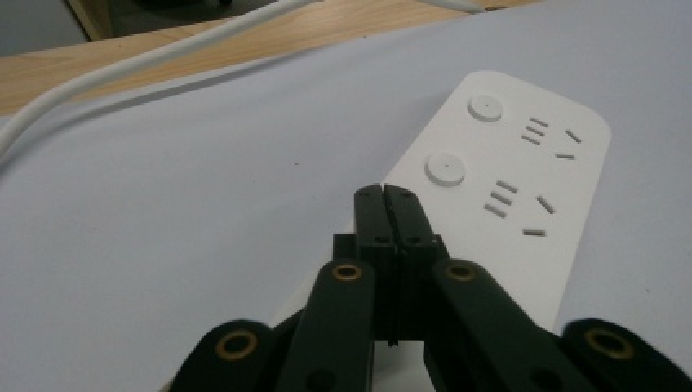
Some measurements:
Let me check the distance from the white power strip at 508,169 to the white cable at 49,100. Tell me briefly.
Somewhere around 20.9 centimetres.
